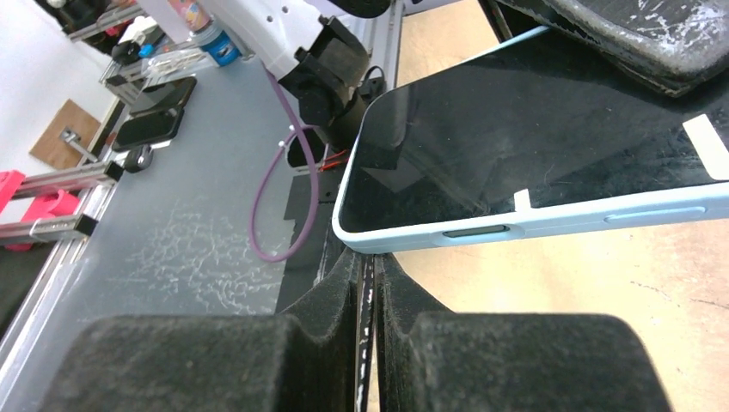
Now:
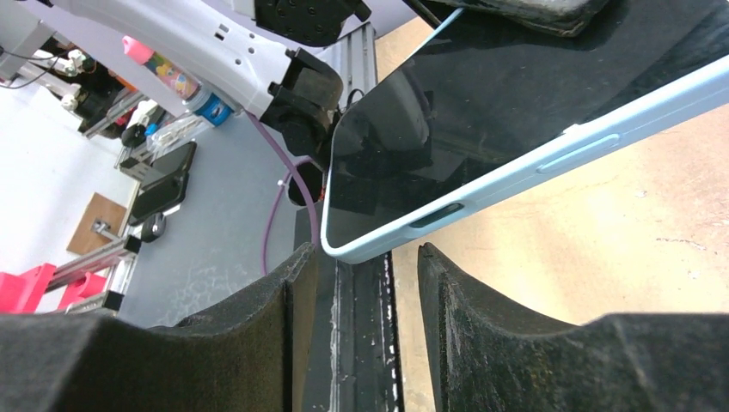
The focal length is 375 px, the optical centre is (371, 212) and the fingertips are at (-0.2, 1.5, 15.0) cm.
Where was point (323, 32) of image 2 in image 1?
[371, 4]
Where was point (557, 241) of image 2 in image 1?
[541, 264]
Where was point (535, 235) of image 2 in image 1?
[522, 253]
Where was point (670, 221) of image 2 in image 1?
[647, 268]
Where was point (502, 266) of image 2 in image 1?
[484, 275]
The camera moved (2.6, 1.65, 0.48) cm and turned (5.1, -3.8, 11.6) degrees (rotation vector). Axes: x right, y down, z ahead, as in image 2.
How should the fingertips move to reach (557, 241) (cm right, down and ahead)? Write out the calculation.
Match in image 1: (541, 264)
Lens distortion: small
Corrected for the turn = (541, 264) rotated by (-5.1, 3.8, -11.6) degrees = (585, 261)
Shift in x = 585 - 557 = 28 px
Pixels from centre = 585 - 371 = 214 px
Depth = (focal length * move right - pixels from centre * move ahead) / shift = (375 * 2.6 - 214 * 0.48) / 28 = (975 - 102.72) / 28 = 872.28 / 28 = 31.2 cm
Right of the camera ~ 15.7 cm
Down from the camera ~ 2.5 cm
Offset = (right, down, depth) - fingertips = (15.7, 2.5, 31.2) - (-0.2, 1.5, 15.0) = (15.9, 1.0, 16.2) cm
Between the fingers? no
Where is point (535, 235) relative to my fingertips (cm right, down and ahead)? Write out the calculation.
Match in image 1: (522, 253)
Lens distortion: small
Corrected for the turn = (522, 253) rotated by (-5.1, 3.8, -11.6) degrees = (562, 253)
Shift in x = 562 - 535 = 27 px
Pixels from centre = 562 - 371 = 191 px
Depth = (focal length * move right - pixels from centre * move ahead) / shift = (375 * 2.6 - 191 * 0.48) / 27 = (975 - 91.68) / 27 = 883.32 / 27 = 32.7 cm
Right of the camera = (x - centre x) * depth / focal length = (535 - 371) * 32.7 / 375 = 14.3 cm
Down from the camera = (y - centre y) * depth / focal length = (235 - 212) * 32.7 / 375 = 2.0 cm
Offset = (right, down, depth) - fingertips = (14.3, 2.0, 32.7) - (-0.2, 1.5, 15.0) = (14.5, 0.5, 17.7) cm
Between the fingers? no
